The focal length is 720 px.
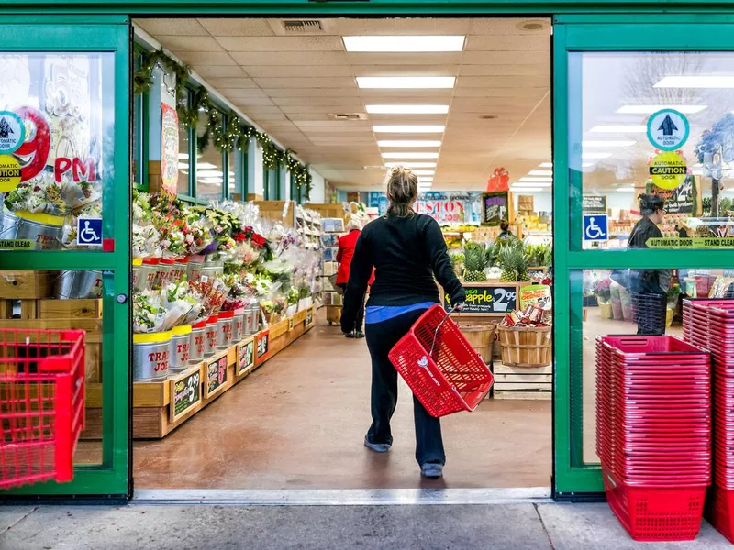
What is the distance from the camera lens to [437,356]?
3.82 metres

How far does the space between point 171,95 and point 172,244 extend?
3.02m

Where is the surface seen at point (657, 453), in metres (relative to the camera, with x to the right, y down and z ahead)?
(1.16, 0.71, 2.88)

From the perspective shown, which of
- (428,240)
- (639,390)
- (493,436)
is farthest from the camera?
(493,436)

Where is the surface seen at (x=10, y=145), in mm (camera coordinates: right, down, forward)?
(-1645, -599, 3336)

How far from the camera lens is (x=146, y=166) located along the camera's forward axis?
7.21m

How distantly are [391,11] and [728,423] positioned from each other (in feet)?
7.51

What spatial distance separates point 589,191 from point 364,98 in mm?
6724

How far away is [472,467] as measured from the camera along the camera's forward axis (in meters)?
3.92

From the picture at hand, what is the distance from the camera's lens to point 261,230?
8094 millimetres

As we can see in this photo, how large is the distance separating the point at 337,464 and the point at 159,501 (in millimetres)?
1030

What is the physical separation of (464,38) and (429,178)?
43.8 feet

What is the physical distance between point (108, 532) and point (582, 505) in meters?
2.07

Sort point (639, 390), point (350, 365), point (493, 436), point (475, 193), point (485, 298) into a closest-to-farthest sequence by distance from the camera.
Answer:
1. point (639, 390)
2. point (493, 436)
3. point (485, 298)
4. point (350, 365)
5. point (475, 193)

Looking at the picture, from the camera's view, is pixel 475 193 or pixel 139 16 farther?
pixel 475 193

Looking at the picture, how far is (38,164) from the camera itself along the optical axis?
11.0 ft

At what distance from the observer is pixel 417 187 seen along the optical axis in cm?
393

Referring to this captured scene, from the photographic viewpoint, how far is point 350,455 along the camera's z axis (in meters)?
4.18

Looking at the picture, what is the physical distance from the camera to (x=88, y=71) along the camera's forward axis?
11.0 feet

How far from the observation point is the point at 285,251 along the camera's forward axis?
8.83 metres

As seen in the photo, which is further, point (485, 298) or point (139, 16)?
point (485, 298)

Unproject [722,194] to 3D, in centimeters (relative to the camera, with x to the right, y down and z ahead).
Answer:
(165, -37, 336)

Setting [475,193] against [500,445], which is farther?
[475,193]
